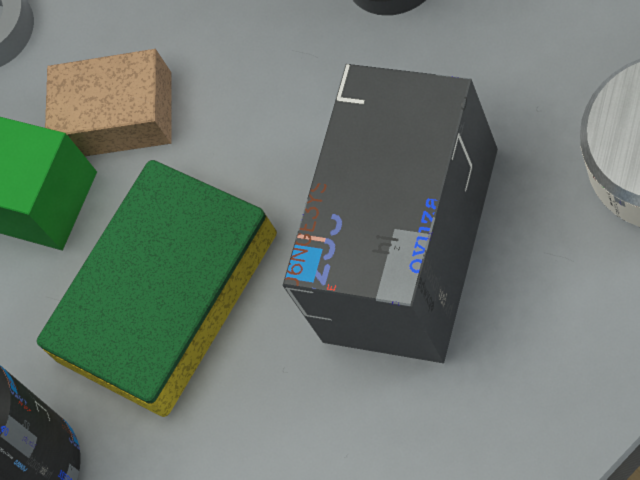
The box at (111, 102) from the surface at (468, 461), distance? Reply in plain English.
Around 27.6cm, point to point.
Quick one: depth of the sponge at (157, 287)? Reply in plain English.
About 95.5cm from the camera.
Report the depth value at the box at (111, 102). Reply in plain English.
It's about 100.6cm away.
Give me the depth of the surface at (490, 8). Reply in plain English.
Maybe 100.4cm.
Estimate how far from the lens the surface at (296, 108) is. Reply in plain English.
It's about 100.9cm away.
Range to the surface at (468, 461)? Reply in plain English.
Roughly 90.6cm.
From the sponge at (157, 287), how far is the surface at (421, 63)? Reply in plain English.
roughly 18.6cm
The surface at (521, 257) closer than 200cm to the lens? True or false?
true
